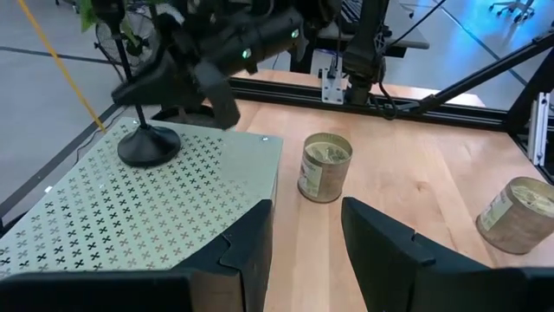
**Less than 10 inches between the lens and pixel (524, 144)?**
nope

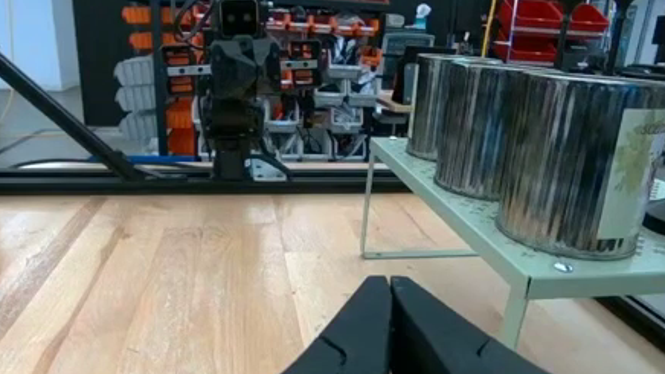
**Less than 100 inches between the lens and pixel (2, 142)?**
nope

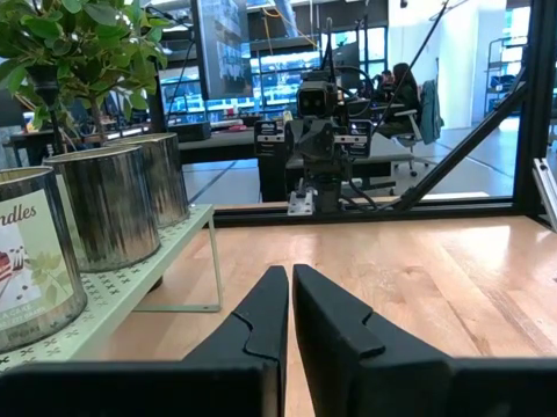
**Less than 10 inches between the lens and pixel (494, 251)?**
nope

